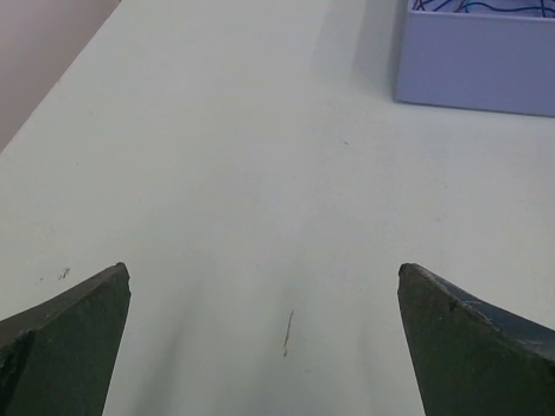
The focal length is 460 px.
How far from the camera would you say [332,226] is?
0.904 ft

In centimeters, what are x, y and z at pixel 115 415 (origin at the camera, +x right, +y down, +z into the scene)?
(-7.8, 9.9, 21.4)

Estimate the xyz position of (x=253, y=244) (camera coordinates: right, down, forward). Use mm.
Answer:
(-14, 21, 272)

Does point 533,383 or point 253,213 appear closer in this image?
point 533,383

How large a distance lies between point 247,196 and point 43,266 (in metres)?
0.132

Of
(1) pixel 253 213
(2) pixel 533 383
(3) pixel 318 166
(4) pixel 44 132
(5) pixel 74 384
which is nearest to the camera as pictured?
(2) pixel 533 383

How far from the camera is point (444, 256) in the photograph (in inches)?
10.10

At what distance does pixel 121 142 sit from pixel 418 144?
212 millimetres

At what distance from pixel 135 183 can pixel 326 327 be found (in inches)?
6.44

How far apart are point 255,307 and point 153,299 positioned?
5.8 cm

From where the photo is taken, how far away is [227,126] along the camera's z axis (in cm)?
34.1

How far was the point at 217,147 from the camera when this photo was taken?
12.89 inches

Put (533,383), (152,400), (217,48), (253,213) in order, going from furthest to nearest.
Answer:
1. (217,48)
2. (253,213)
3. (152,400)
4. (533,383)

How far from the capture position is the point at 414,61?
0.312m

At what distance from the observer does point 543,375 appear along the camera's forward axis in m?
0.073

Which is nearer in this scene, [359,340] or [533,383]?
[533,383]

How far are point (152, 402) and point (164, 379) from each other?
0.012 metres

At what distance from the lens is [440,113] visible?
0.333m

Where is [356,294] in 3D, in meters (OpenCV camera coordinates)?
(0.042, 0.046, 0.246)

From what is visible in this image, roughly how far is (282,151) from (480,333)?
0.239 meters

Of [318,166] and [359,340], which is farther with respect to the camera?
[318,166]

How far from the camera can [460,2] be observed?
422 mm

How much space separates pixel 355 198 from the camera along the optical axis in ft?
0.946
